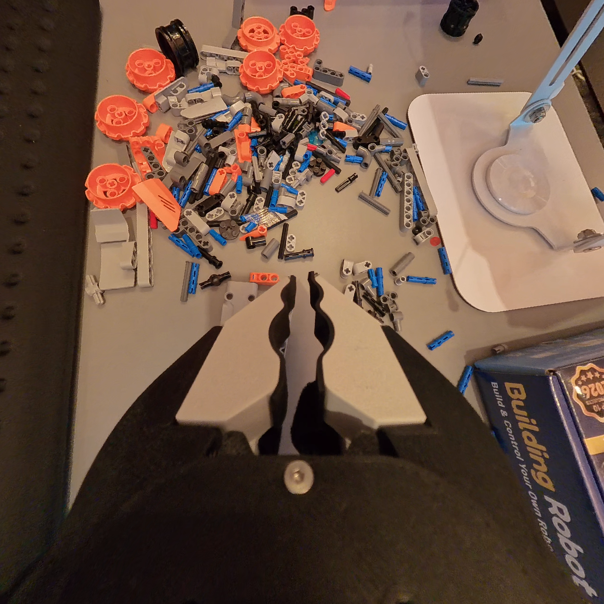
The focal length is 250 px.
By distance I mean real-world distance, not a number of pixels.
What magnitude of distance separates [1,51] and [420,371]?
366mm

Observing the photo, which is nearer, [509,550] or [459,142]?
[509,550]

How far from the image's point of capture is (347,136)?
0.758 feet

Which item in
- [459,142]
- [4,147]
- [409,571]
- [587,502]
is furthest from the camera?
[459,142]

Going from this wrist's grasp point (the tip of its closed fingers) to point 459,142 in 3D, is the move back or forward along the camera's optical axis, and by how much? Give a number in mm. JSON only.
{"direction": "forward", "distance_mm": 95}

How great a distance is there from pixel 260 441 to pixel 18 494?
13.4 cm

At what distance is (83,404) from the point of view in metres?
0.168

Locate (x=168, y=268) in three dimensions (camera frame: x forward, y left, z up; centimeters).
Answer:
(19.4, 10.3, 2.5)

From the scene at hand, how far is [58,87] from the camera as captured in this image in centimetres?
19.7

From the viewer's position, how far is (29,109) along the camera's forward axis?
0.188 m

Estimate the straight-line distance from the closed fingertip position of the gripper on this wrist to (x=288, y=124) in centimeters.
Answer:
16.0

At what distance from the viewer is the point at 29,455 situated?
0.478ft

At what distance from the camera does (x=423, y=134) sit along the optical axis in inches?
9.67

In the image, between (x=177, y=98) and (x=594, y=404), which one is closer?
(x=594, y=404)

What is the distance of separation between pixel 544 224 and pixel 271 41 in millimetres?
306

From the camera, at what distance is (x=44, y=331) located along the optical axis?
0.162 m

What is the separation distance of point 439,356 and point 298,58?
0.995 feet

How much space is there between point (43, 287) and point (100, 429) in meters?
0.100

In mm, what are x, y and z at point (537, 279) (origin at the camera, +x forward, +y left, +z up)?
(222, -206, 19)

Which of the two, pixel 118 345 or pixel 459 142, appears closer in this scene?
pixel 118 345

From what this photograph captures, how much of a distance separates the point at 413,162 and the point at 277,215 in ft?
0.448

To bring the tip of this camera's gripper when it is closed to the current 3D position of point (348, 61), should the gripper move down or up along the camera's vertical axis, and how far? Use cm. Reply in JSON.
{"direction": "up", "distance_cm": 23.2}

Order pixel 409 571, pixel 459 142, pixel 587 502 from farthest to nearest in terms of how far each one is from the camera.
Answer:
pixel 459 142, pixel 587 502, pixel 409 571

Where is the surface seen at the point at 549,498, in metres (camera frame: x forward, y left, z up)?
(0.154, -0.150, -0.120)

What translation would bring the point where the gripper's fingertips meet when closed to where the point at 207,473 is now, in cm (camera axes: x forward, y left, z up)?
(-10.3, 1.9, -4.9)

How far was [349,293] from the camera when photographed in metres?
0.197

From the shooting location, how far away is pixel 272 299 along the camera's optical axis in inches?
4.31
